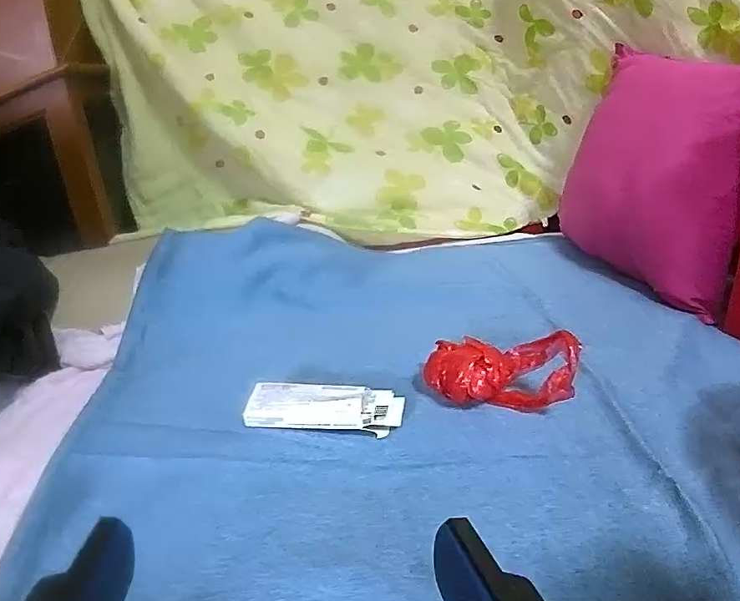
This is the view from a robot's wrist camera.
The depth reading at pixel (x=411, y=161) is 100.7 cm.
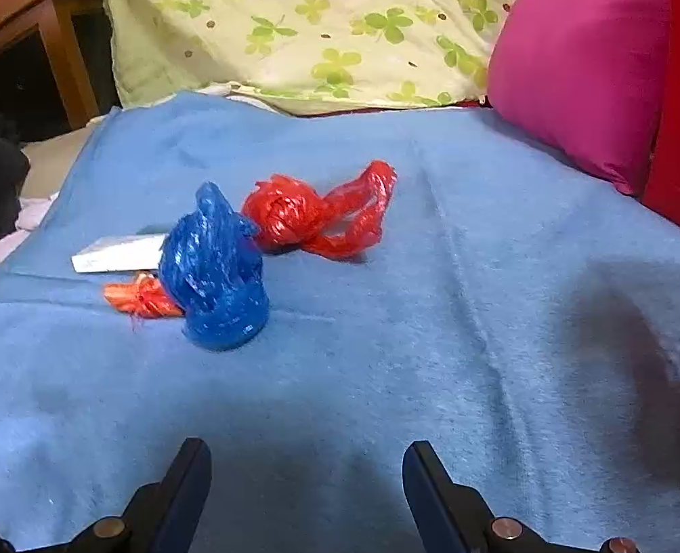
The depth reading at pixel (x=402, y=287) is 26.0 cm.
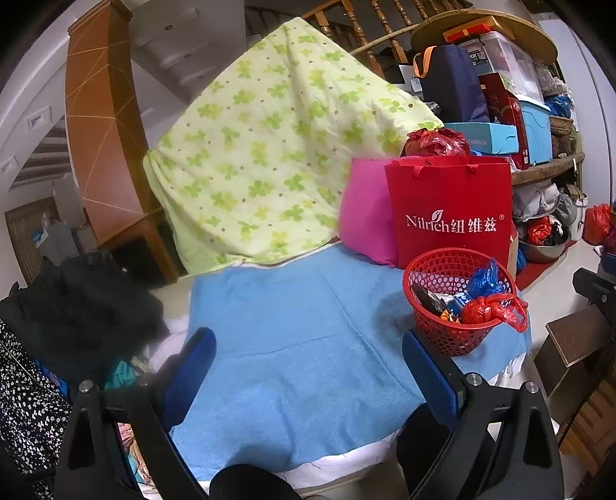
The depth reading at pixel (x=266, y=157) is 115.9 cm.
